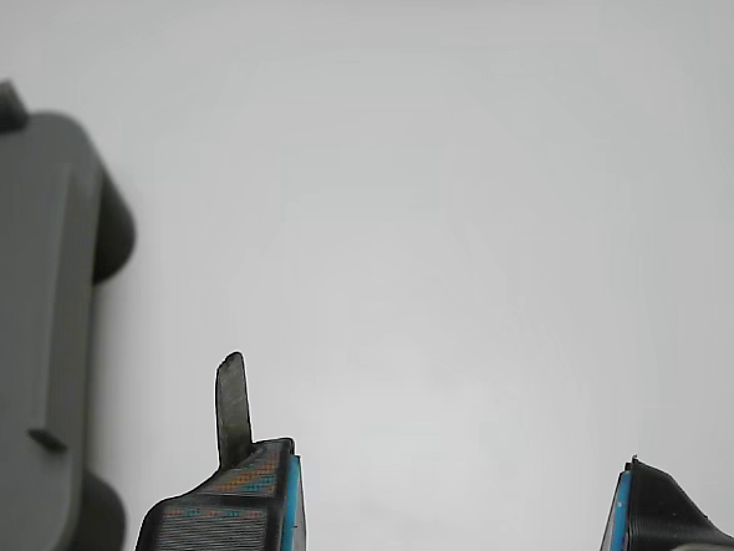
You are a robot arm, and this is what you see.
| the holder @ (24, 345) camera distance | 0.245 m |
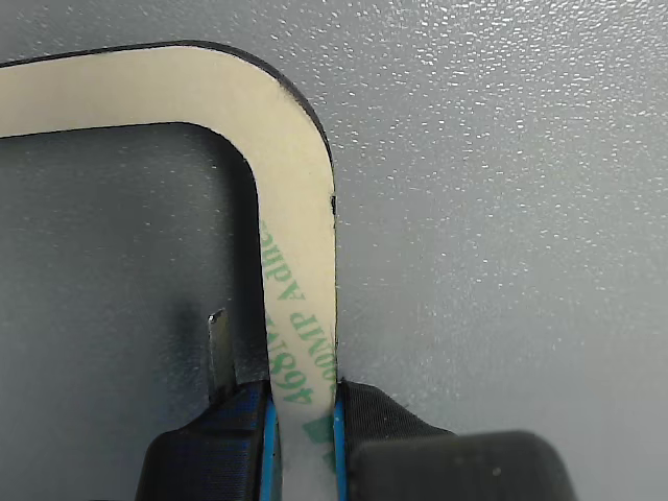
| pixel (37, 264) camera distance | 0.124 m |
